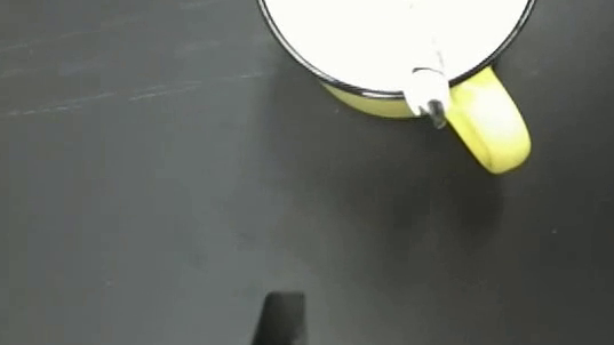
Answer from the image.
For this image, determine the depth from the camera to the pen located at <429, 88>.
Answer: The pen located at <429, 88> sits about 24.7cm away.
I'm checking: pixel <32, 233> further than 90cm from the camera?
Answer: no
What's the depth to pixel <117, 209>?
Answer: I'd estimate 36.7cm.
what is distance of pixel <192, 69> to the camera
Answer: Close to 36.7cm.
